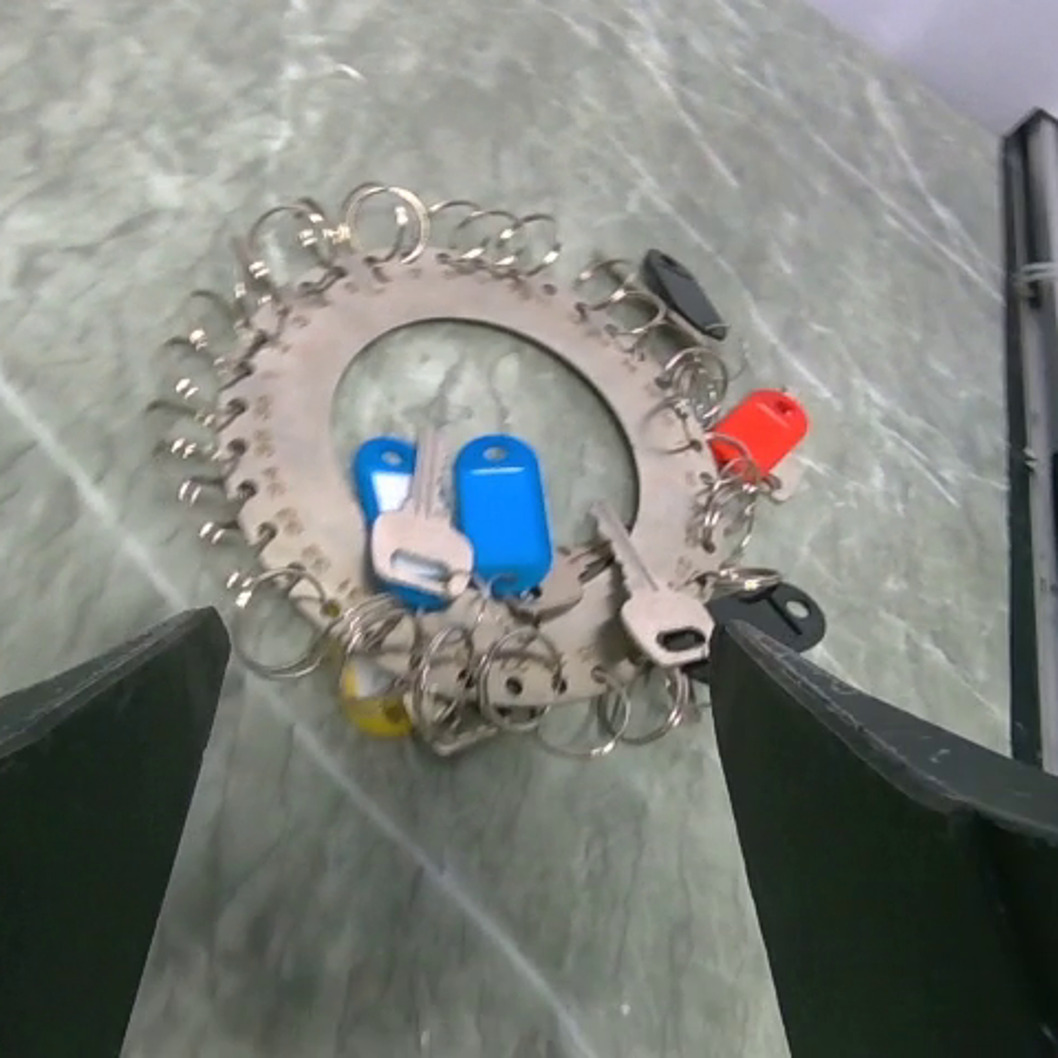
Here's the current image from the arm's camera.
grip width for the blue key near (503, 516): 2.2 centimeters
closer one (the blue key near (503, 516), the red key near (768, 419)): the blue key
